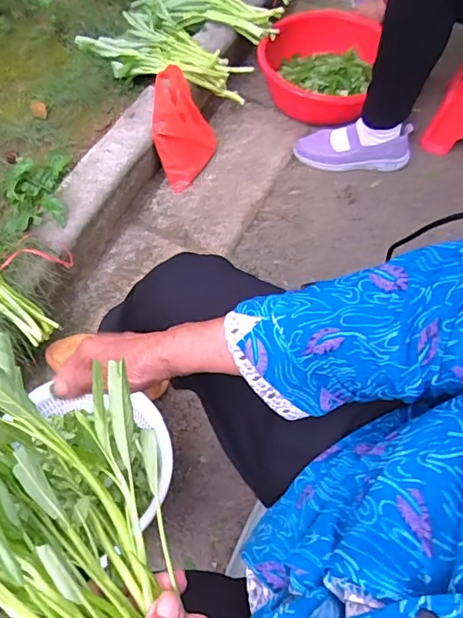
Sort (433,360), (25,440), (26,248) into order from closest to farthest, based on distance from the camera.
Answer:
(25,440) → (433,360) → (26,248)

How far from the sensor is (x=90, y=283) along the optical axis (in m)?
1.013

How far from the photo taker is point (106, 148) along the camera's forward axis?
104.7cm

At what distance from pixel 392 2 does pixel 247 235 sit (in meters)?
0.484

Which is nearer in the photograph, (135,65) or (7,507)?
(7,507)

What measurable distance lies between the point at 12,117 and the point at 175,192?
0.468m

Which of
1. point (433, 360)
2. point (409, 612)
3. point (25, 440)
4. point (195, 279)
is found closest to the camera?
point (409, 612)

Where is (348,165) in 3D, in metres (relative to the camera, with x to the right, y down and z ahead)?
(0.266, -0.341, 1.244)

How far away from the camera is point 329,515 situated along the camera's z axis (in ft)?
1.046

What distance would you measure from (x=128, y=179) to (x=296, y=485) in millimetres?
853

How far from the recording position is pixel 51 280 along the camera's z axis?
0.869m

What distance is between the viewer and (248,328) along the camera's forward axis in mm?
392

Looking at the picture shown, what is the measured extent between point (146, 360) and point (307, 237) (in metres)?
0.781

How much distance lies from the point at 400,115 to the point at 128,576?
43.16 inches

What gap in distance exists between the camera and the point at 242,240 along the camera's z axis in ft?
3.666

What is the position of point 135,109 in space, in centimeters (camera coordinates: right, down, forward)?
(-23.4, -46.5, 112.9)

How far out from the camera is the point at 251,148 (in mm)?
1276

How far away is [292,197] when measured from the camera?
120.5cm

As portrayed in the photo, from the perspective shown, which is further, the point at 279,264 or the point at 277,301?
the point at 279,264

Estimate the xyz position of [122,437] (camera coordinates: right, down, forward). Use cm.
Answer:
(-6.9, 8.0, 29.0)

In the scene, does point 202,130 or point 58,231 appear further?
point 202,130

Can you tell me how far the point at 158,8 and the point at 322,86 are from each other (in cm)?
51.7

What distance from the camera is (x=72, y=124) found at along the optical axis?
1.193m
